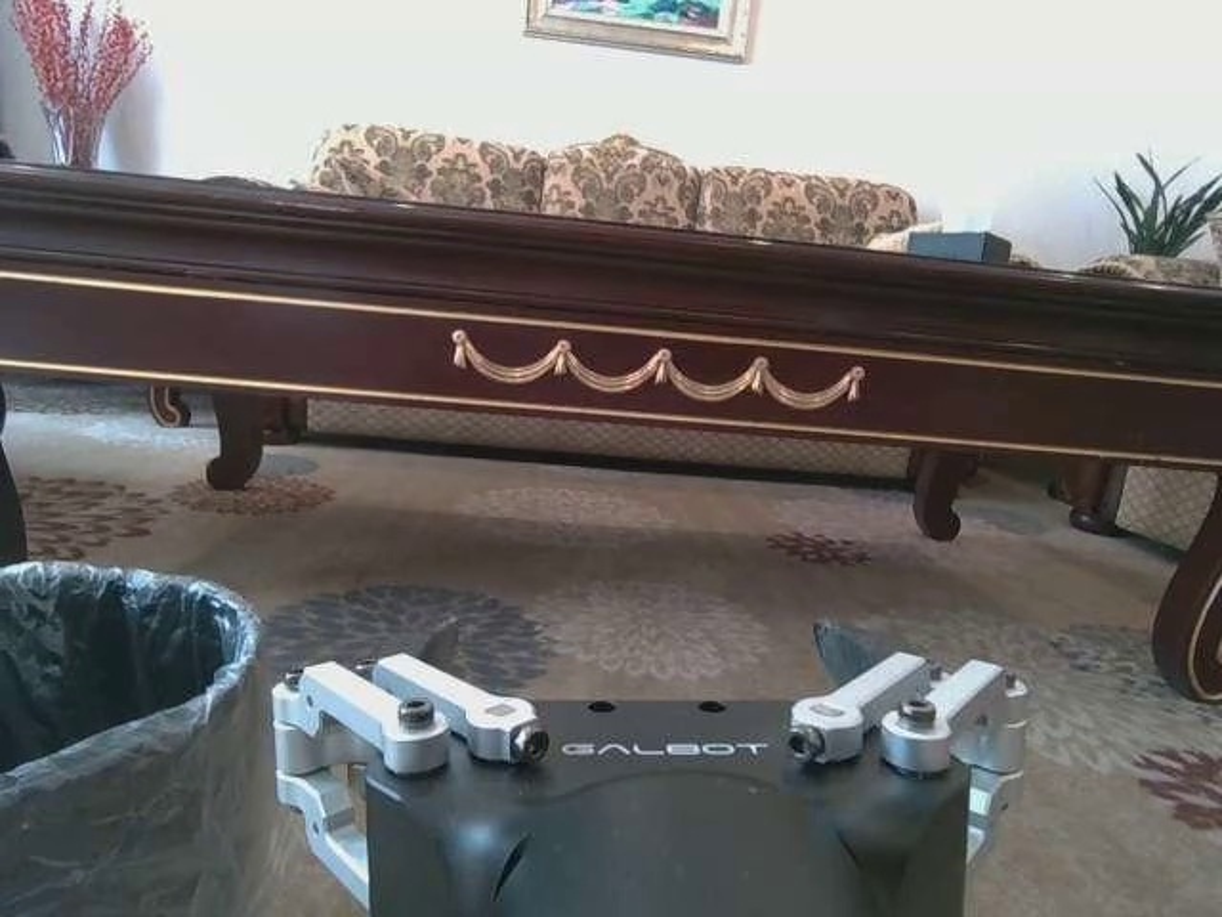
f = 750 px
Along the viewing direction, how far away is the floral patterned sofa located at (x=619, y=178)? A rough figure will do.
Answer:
97 inches
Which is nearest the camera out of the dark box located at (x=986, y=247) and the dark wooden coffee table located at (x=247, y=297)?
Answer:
the dark wooden coffee table
